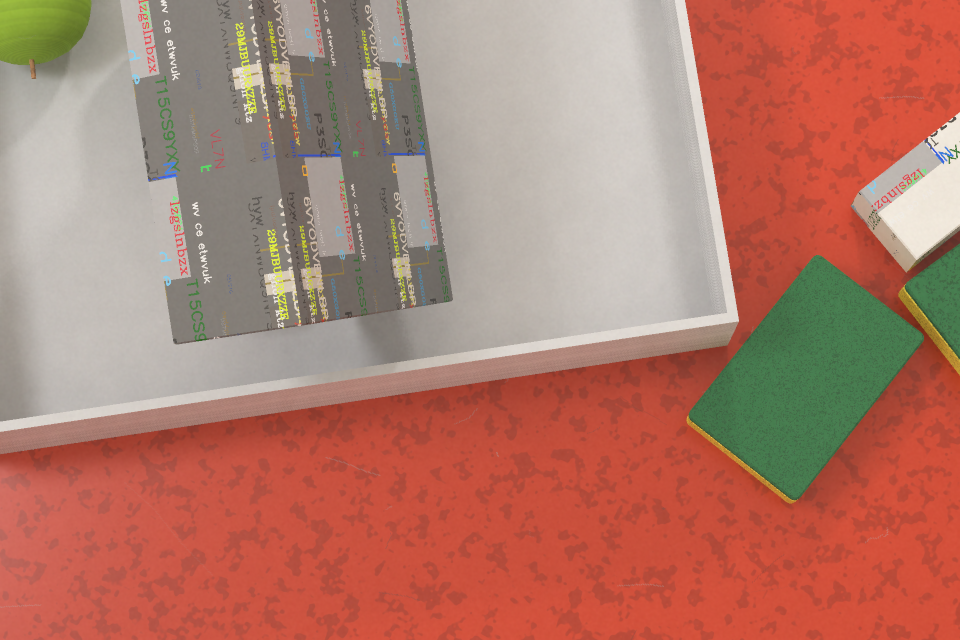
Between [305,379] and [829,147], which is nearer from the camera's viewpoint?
[305,379]

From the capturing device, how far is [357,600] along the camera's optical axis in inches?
45.37

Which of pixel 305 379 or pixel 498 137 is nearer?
pixel 305 379

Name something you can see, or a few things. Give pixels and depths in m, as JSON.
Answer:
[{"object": "sponge", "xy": [804, 379], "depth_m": 1.139}]

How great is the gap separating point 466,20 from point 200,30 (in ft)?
0.784

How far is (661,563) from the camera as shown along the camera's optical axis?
115.0 centimetres

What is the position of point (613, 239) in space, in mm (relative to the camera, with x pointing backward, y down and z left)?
(-1177, -42, -70)

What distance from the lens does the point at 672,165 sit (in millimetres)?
1183

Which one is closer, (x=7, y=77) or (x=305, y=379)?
(x=305, y=379)

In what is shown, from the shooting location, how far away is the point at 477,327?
1171 millimetres

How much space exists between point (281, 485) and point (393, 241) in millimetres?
163

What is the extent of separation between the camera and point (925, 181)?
1.144 meters

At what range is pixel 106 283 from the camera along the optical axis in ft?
3.878

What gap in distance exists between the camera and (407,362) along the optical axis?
1.097 metres

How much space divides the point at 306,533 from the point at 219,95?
0.884 ft

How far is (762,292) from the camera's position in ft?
3.847

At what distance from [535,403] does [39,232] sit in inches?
10.99

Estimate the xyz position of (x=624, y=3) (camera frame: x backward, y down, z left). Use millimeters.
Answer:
(-1199, -170, -78)
